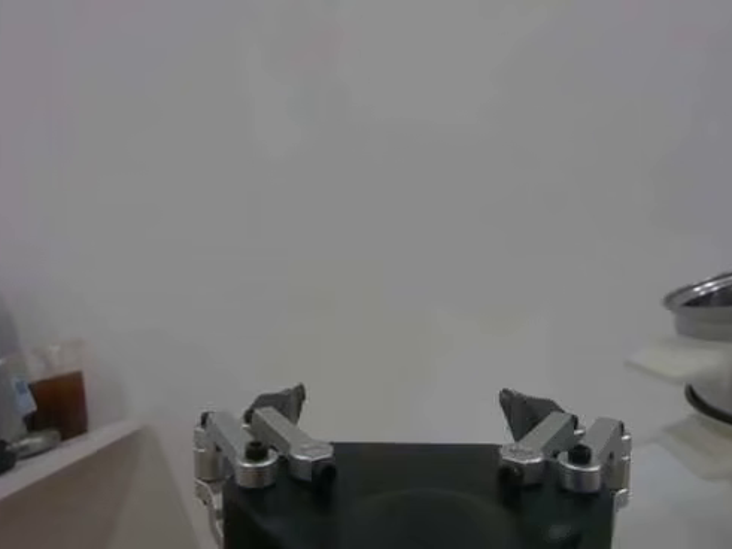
Along the camera's viewing axis, the spot at pixel (x=470, y=91) is 63 cm out.
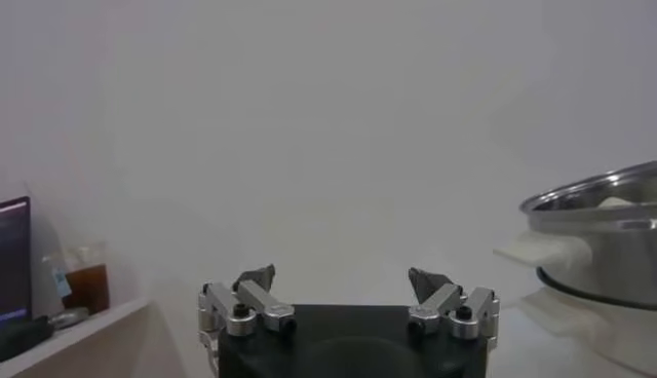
Along the camera's viewing axis, the spot at pixel (x=68, y=187) is 65 cm out.
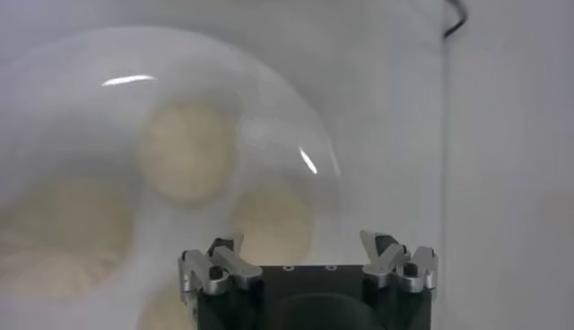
Along the camera's viewing axis, the spot at pixel (x=116, y=206) is 23 cm out.
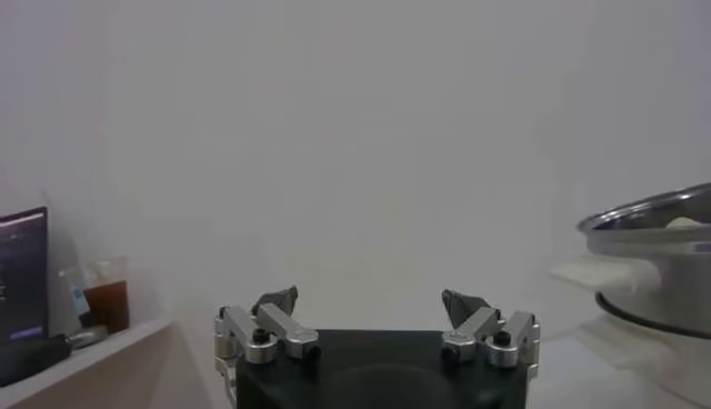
Along the camera's viewing axis, the spot at pixel (x=511, y=185) is 62 cm out.
